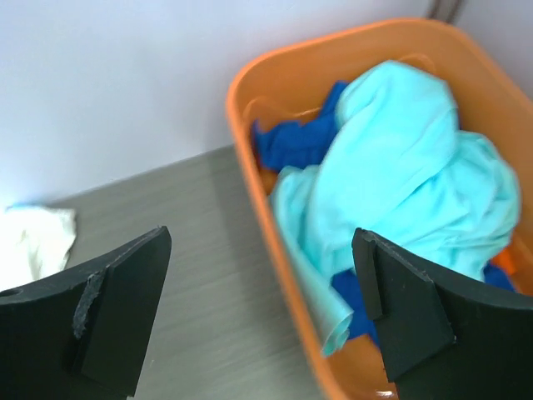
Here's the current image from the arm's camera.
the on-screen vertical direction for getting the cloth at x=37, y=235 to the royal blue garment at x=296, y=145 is up
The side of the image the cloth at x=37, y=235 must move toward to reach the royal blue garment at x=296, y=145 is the right.
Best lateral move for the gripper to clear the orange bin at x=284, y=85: left.
